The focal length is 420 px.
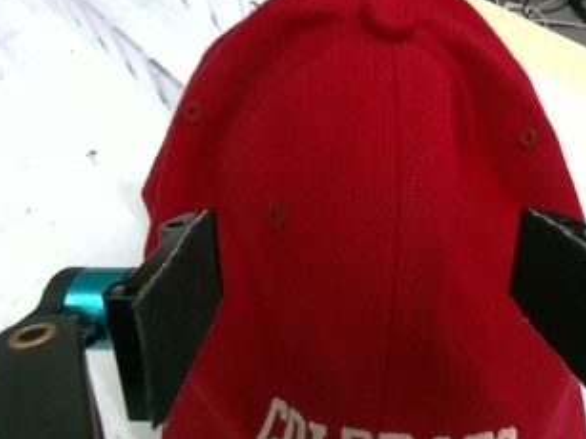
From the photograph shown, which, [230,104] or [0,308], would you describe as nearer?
[230,104]

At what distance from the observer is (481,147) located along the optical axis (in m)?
0.137

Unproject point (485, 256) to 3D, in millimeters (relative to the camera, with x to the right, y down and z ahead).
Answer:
(61, 12, 128)

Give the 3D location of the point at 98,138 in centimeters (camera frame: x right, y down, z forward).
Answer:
(-12.7, -5.3, 28.0)

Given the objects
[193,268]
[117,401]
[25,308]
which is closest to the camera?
[193,268]

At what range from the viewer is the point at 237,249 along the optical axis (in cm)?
11.8

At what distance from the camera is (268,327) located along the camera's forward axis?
12.4cm

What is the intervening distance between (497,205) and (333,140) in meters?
0.068

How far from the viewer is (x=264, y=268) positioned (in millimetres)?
119

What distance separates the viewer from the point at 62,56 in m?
0.329

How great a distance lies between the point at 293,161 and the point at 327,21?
0.043m

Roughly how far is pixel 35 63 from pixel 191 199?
0.264 metres

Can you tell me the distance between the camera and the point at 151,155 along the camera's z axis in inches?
10.45

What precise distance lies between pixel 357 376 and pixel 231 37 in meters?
0.110

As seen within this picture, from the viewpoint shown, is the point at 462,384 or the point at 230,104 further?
the point at 230,104

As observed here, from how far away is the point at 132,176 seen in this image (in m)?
0.259

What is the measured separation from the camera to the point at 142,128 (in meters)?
0.278
